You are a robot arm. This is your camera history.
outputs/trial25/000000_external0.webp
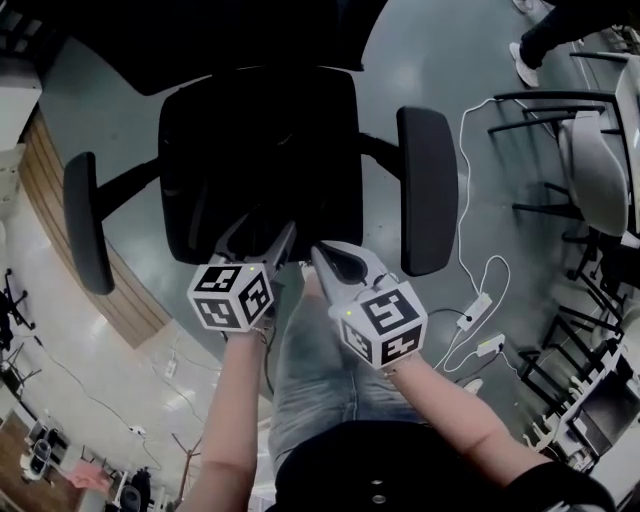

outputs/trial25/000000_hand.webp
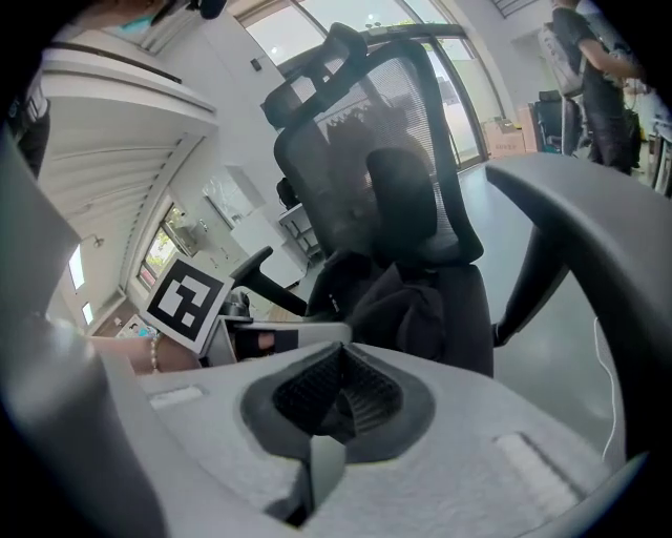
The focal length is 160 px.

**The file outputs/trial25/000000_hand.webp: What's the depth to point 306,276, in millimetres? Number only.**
2041

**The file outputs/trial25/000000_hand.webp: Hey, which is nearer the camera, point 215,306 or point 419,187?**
point 215,306

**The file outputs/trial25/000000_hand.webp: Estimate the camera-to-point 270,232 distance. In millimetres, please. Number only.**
1727

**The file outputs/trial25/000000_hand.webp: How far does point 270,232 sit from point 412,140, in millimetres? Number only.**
1741

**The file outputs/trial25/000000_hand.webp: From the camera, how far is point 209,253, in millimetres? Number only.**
1843

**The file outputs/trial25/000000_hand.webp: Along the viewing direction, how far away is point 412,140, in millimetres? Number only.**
272

